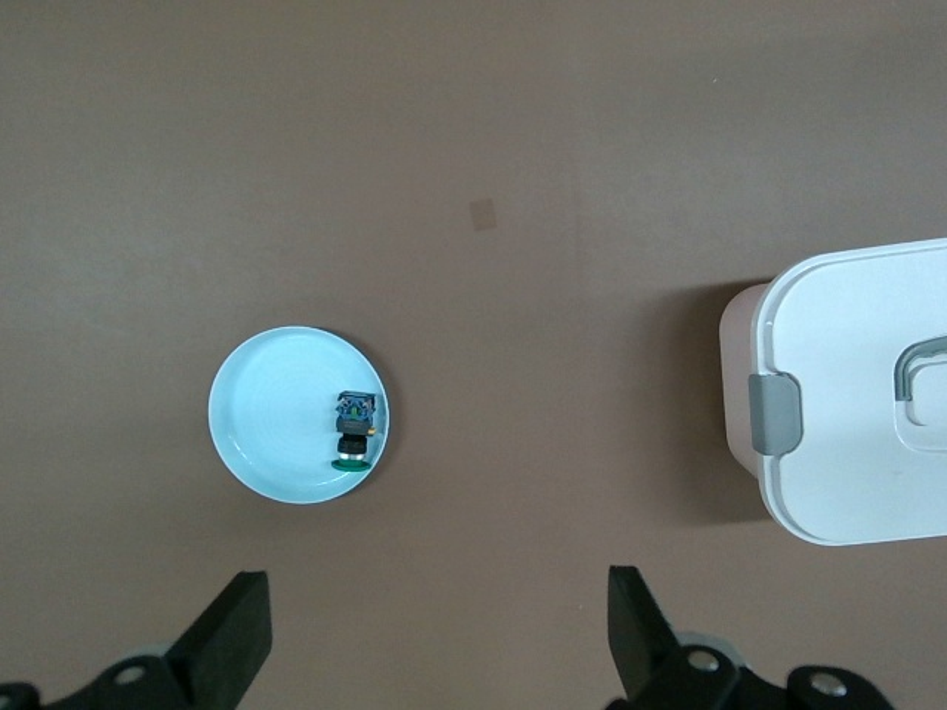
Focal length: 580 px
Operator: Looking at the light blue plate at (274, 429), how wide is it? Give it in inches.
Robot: About 7.3 in.
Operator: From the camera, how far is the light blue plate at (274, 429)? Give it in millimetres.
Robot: Its depth is about 600 mm.
